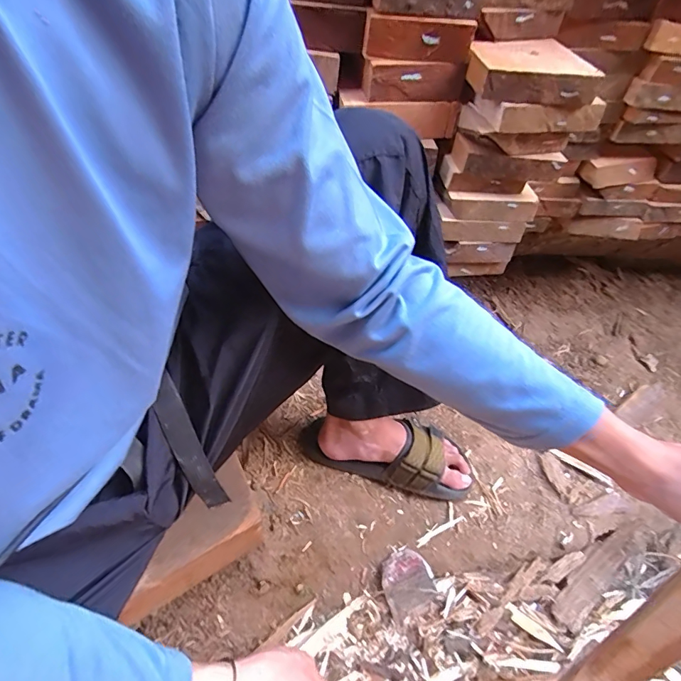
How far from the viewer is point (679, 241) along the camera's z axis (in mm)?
874

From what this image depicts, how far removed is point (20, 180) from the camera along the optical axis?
0.598ft

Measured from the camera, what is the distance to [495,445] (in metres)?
0.72

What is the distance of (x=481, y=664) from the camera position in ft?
1.90

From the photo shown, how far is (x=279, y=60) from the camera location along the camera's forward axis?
9.23 inches

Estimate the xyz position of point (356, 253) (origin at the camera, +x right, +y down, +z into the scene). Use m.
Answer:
(0.012, -0.063, 0.311)

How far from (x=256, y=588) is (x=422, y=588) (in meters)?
0.23

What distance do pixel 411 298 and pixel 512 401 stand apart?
113 millimetres

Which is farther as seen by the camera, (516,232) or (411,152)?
(516,232)

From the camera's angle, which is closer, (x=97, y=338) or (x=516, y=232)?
(x=97, y=338)

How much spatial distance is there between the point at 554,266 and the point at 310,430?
70.7 cm

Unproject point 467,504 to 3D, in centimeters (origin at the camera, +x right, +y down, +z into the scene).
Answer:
(19.6, 25.3, 66.3)

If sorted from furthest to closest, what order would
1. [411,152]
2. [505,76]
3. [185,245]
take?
[505,76] → [411,152] → [185,245]

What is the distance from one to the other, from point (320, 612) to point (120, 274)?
1.893 feet

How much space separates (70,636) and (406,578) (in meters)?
0.45

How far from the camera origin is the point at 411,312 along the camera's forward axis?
34.3cm

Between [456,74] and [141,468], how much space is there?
1.813 ft

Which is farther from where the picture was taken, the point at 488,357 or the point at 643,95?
the point at 643,95

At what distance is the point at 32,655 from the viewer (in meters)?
0.27

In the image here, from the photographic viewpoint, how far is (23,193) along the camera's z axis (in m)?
0.18

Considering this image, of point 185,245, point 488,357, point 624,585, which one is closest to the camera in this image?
point 185,245

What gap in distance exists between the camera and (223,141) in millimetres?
246

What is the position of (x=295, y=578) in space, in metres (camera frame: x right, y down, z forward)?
(-0.063, 0.334, 0.602)
